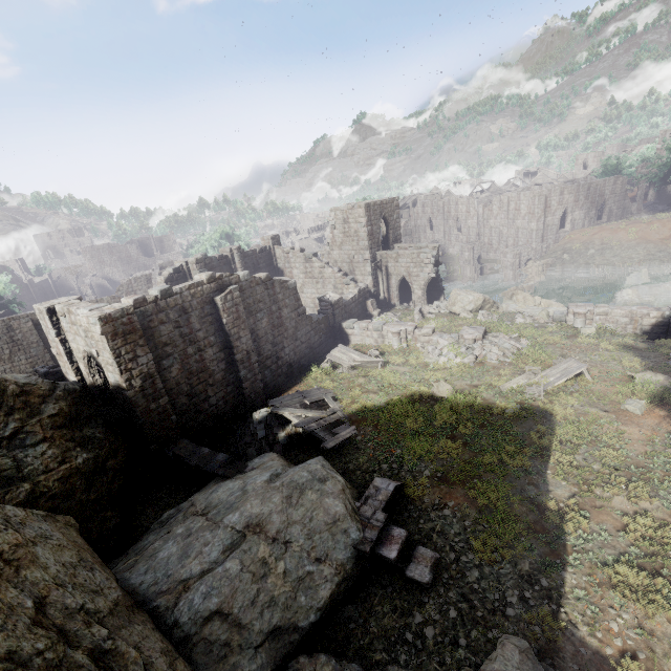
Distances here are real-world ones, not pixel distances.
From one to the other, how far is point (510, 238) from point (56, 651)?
5690 cm

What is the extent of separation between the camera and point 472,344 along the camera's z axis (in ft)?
64.1

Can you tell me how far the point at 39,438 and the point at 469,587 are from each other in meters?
12.3

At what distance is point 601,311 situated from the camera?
20.3 m

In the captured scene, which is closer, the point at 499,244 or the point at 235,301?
the point at 235,301

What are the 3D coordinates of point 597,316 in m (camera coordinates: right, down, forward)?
(15.97, -1.18, 20.48)

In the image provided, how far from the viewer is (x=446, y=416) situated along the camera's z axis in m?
14.2

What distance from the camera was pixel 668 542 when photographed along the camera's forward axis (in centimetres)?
815

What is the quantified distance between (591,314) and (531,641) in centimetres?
1931

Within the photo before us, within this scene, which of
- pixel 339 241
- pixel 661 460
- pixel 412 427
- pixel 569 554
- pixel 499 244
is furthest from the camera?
pixel 499 244

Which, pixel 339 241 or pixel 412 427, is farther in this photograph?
pixel 339 241

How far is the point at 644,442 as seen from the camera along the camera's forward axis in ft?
36.3

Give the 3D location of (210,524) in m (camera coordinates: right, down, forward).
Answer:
(-3.54, 5.35, 9.48)

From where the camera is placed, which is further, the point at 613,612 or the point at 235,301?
the point at 235,301

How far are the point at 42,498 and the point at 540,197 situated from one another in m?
53.9

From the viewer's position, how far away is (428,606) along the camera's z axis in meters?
7.81

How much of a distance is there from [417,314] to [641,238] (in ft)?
112

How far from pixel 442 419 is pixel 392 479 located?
12.4ft

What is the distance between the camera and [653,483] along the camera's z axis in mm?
9656

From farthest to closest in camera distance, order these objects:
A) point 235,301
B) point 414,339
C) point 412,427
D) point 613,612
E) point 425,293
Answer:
point 425,293 > point 414,339 > point 235,301 > point 412,427 > point 613,612

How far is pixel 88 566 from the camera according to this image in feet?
24.0

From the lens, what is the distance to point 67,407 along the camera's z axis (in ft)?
35.9

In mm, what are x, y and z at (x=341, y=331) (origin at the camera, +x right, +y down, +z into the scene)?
(430, -274, 25031)
